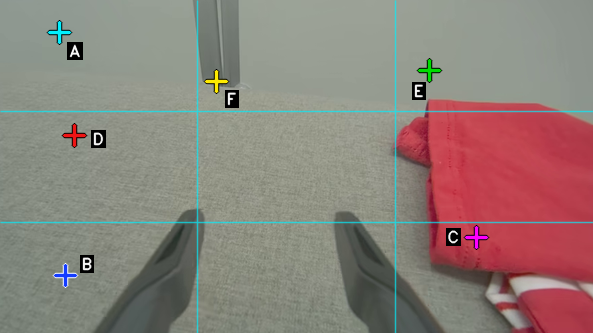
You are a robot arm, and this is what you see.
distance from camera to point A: 61 centimetres
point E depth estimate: 60 centimetres
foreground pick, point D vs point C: point C
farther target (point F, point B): point F
